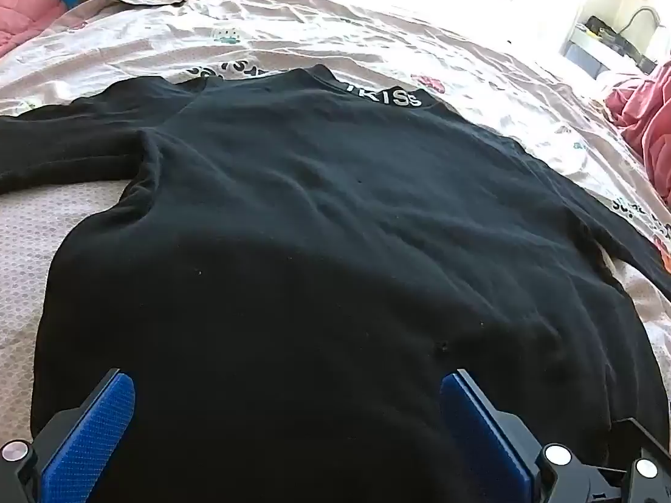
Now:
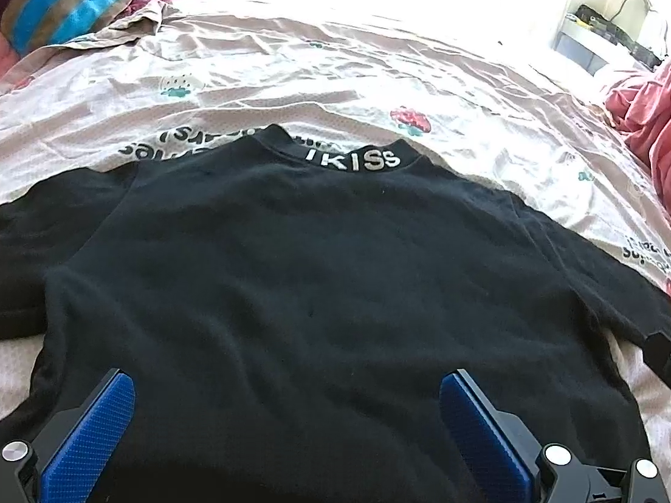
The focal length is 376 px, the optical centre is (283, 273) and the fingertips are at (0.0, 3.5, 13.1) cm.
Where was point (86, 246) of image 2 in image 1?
[170, 120]
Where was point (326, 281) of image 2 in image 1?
[368, 165]
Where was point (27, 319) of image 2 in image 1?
[116, 162]
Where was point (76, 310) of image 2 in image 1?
[170, 151]
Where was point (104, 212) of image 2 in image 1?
[182, 103]
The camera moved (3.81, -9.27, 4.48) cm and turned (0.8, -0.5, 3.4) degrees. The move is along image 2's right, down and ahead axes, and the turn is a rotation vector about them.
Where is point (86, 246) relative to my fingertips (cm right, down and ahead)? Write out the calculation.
In image 1: (170, 120)
Lens distortion: too large to triangulate
Estimated depth ≈ 22.8 cm
Right of the camera ≈ -13.3 cm
Down from the camera ≈ -1.8 cm
From the fingertips = (right, down, depth) − fingertips = (-13.3, -1.8, 22.8) − (0.0, 3.5, 13.1) = (-13.3, -5.3, 9.7) cm
Between the fingers? no
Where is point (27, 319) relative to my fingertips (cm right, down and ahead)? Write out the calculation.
In image 1: (116, 162)
Lens distortion: too large to triangulate
Estimated depth ≈ 18.7 cm
Right of the camera ≈ -15.5 cm
Down from the camera ≈ 2.8 cm
From the fingertips = (right, down, depth) − fingertips = (-15.5, 2.8, 18.7) − (0.0, 3.5, 13.1) = (-15.5, -0.7, 5.6) cm
Between the fingers? no
